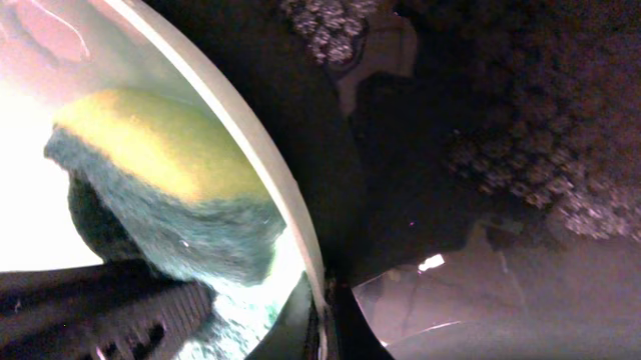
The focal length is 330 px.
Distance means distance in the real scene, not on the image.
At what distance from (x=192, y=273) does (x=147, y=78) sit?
0.06 m

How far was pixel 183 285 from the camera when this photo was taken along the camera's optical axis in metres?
0.10

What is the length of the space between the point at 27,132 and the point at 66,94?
0.03 meters

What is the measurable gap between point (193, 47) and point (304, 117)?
3.0 centimetres

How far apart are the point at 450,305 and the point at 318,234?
0.134 ft

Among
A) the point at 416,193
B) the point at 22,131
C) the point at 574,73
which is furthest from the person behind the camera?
the point at 22,131

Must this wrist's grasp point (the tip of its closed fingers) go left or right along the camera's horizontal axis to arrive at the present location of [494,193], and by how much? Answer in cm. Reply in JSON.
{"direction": "right", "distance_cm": 3.9}

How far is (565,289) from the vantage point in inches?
3.00

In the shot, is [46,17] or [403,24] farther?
[46,17]

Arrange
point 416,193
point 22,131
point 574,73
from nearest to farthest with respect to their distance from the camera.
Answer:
point 574,73 < point 416,193 < point 22,131

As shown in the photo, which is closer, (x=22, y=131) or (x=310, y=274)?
(x=310, y=274)

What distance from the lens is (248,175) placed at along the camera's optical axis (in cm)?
8.0

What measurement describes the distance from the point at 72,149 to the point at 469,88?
0.09 metres

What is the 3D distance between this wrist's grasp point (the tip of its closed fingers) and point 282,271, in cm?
1.3

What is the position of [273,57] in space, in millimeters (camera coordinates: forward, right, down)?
(72, -10, -27)

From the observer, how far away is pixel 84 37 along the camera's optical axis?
0.09 metres

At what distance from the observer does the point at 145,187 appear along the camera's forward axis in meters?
0.08

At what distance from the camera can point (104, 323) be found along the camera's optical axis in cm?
7.9

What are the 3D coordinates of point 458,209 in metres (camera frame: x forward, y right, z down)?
(0.076, 0.033, 0.007)

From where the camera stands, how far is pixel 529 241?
2.90 inches

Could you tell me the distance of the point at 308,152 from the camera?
7.9cm

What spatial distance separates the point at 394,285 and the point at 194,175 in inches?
2.42

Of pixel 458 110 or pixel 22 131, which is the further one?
pixel 22 131

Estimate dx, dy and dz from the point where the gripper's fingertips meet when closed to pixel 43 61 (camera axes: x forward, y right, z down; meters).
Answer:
(0.001, -0.081, -0.070)

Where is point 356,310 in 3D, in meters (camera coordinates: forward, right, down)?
(0.069, 0.008, 0.028)

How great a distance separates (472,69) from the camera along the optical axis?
0.06 m

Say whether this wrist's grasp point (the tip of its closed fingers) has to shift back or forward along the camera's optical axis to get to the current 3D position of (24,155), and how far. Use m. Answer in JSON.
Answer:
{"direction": "forward", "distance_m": 0.028}
